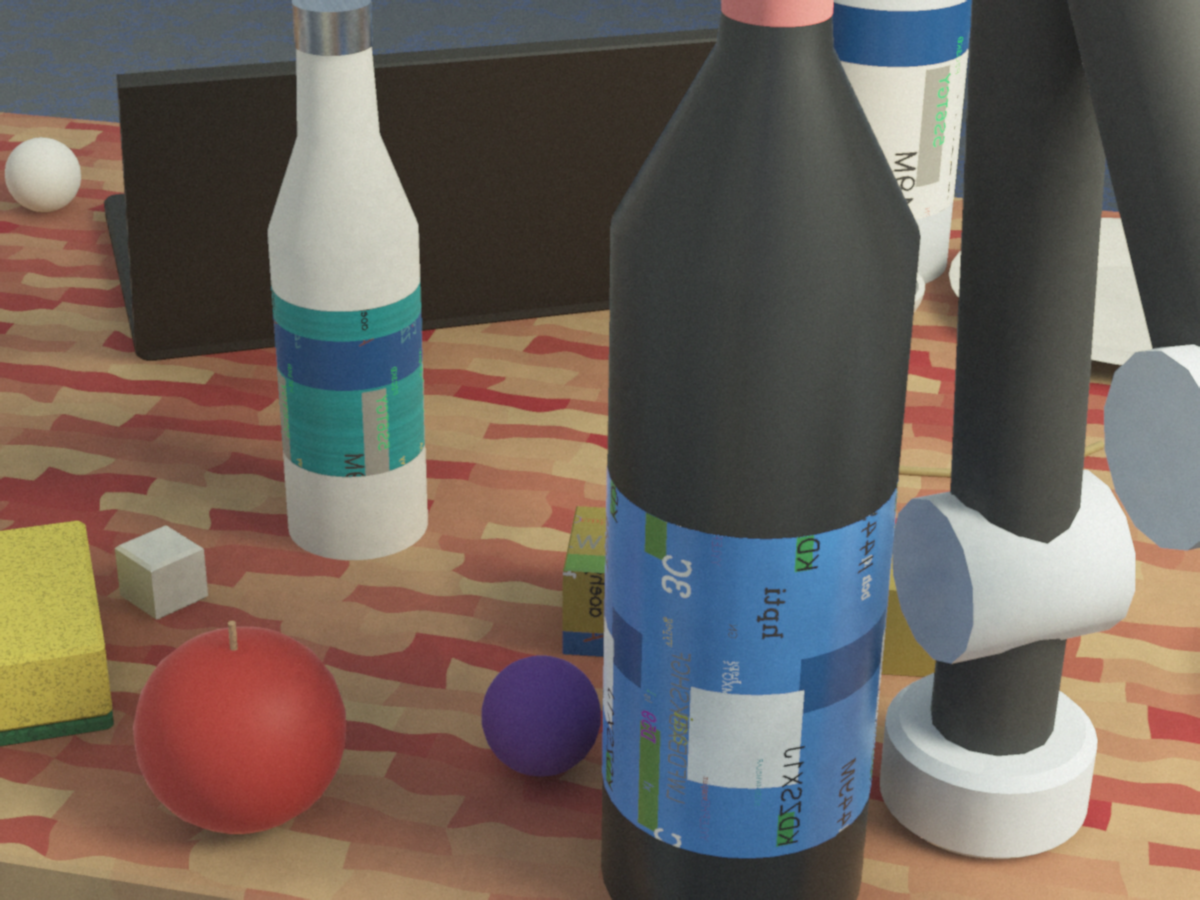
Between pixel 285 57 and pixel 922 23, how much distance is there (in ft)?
11.062

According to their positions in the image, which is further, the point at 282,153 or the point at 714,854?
the point at 282,153

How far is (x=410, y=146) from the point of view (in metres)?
0.949

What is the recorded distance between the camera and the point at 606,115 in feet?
3.164

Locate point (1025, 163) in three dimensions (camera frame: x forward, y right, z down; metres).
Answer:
(0.612, 0.126, -0.085)

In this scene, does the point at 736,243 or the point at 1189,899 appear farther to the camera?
the point at 1189,899

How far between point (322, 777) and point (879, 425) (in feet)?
0.772

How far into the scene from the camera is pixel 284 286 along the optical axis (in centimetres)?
81.9

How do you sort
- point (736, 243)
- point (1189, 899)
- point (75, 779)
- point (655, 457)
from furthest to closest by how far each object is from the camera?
1. point (75, 779)
2. point (1189, 899)
3. point (655, 457)
4. point (736, 243)

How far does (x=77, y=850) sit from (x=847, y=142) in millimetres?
359

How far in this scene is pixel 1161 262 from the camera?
555 mm

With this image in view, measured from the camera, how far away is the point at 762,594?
0.594 meters

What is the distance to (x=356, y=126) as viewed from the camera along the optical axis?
31.33 inches

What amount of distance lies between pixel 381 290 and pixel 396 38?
3.686 m

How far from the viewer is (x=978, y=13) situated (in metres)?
0.608

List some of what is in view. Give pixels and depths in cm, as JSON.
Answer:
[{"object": "bottle", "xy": [346, 306], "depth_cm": 81.3}, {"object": "ball", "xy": [42, 174], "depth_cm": 118.0}]

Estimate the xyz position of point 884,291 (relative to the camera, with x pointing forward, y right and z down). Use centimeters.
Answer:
(56.2, 7.8, -4.3)

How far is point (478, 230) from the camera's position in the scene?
39.86 inches
